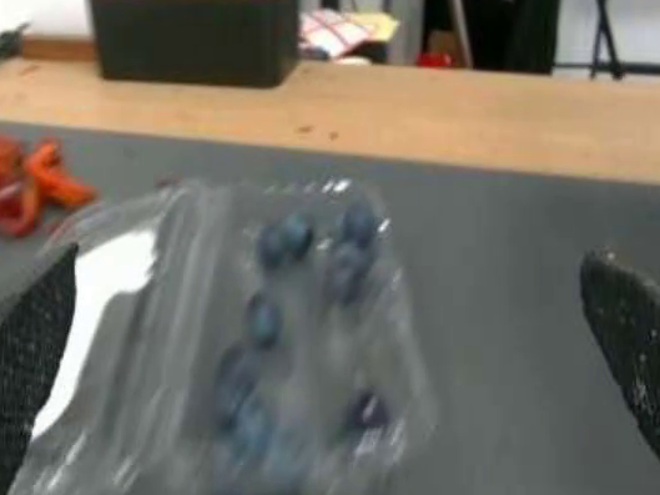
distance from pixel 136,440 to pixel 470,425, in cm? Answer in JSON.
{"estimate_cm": 14.7}

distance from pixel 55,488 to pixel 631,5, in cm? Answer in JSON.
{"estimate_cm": 285.7}

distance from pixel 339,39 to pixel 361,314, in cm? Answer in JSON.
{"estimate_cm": 94.9}

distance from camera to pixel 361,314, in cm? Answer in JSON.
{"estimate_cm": 33.4}

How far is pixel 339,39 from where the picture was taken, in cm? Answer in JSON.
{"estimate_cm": 121.9}

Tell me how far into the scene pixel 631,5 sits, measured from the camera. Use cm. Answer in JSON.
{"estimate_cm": 260.7}

